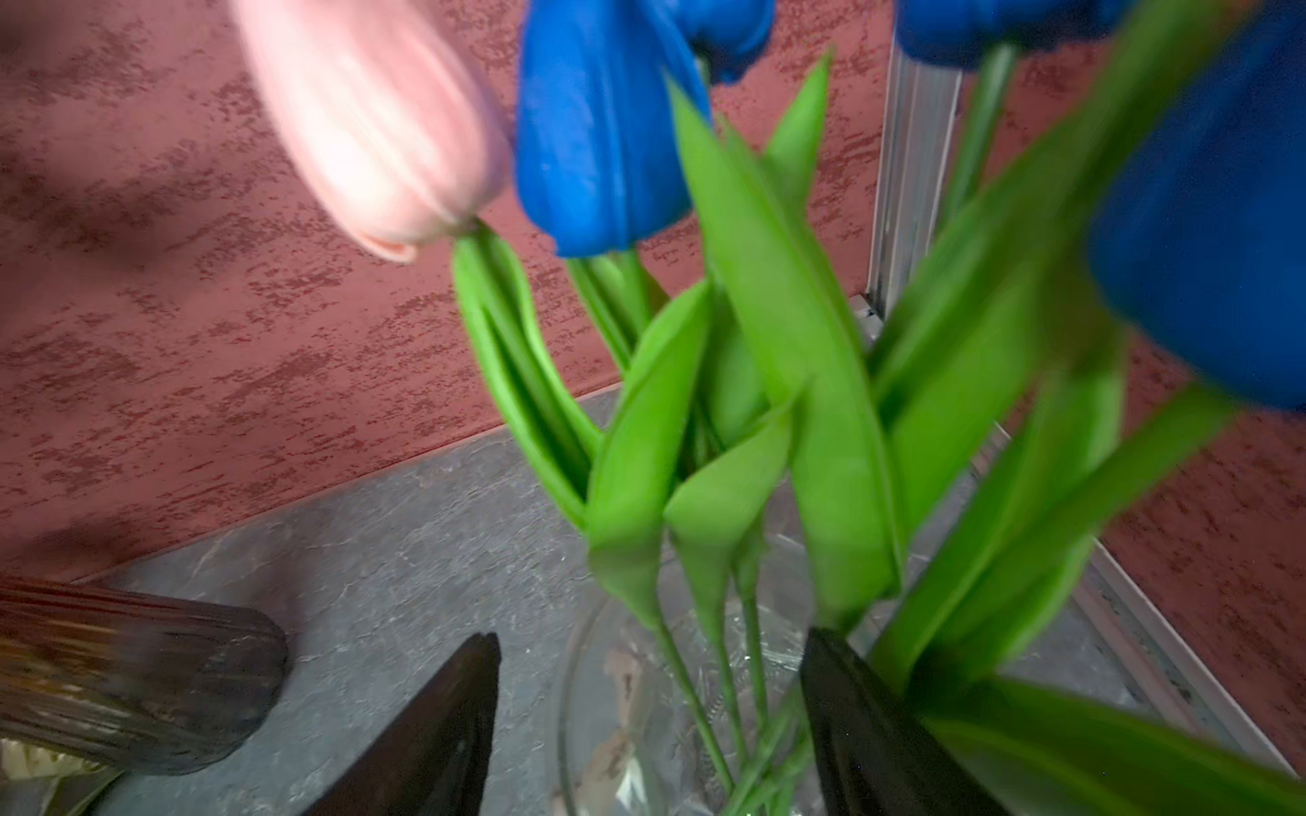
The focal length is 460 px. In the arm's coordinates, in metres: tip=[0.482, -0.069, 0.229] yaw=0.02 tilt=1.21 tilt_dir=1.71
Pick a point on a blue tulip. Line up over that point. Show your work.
Blue tulip: at (600, 182)
Where the gripper would land: (764, 771)
Offset right in the picture ≈ 0.012 m (measured parallel to the ground, though from here the point appears left of the landing spot)
Offset up in the picture ≈ 0.053 m
Picture right, in the arm's axes = (cos(yaw), sin(yaw)) = (cos(0.02), sin(0.02)) = (1.000, 0.020)
Picture up, in the arm's axes = (-sin(yaw), cos(yaw)) = (-0.020, 1.000)
Move = offset right × picture right + offset up × picture up = 0.012 × (1.000, 0.020) + 0.053 × (-0.020, 1.000) = (0.011, 0.053) m
Goal = tip + move = (0.482, -0.069) + (0.011, 0.053) = (0.493, -0.016) m
Distance to move = √(0.011² + 0.053²) = 0.054 m
Lined up already (within 0.02 m)? 0.054 ≥ 0.02, so no
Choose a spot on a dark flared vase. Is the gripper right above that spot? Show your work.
Dark flared vase: at (138, 681)
Where the gripper would land: (764, 771)
Offset right in the picture ≈ -0.369 m
Offset up in the picture ≈ 0.038 m
Picture right, in the arm's axes = (cos(yaw), sin(yaw)) = (cos(0.02), sin(0.02)) = (1.000, 0.020)
Picture up, in the arm's axes = (-sin(yaw), cos(yaw)) = (-0.020, 1.000)
Move = offset right × picture right + offset up × picture up = -0.369 × (1.000, 0.020) + 0.038 × (-0.020, 1.000) = (-0.370, 0.031) m
Goal = tip + move = (0.482, -0.069) + (-0.370, 0.031) = (0.112, -0.038) m
Distance to move = √((-0.370)² + 0.031²) = 0.371 m
Lined up (within 0.02 m)? 0.371 ≥ 0.02, so no
